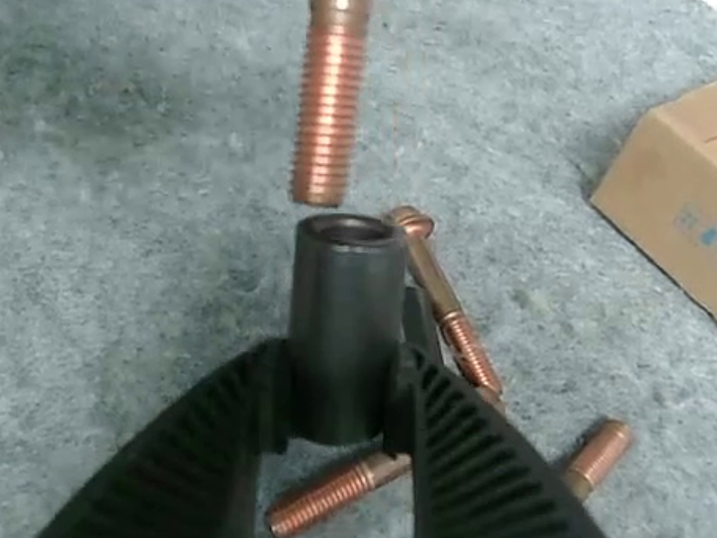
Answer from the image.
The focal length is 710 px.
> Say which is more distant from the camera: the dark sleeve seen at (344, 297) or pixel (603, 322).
pixel (603, 322)
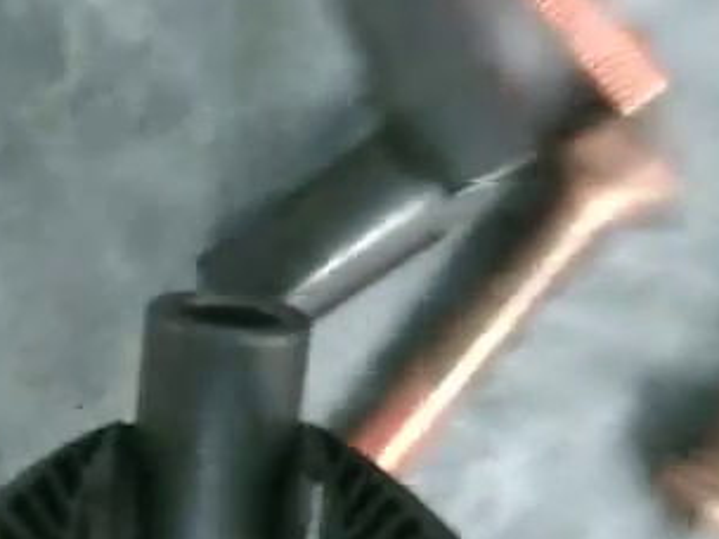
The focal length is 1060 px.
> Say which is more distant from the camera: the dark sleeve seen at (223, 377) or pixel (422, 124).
pixel (422, 124)
